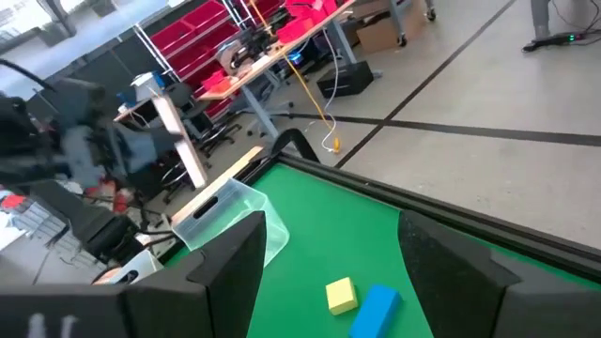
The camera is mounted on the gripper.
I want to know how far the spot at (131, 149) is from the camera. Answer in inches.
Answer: about 13.6 in
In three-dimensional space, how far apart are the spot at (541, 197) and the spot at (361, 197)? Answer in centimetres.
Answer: about 111.2 cm
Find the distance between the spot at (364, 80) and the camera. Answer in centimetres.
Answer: about 293.2 cm
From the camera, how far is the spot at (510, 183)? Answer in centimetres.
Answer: about 130.0 cm
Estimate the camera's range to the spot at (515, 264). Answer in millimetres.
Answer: about 66 mm
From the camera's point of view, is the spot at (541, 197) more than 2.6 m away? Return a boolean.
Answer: false
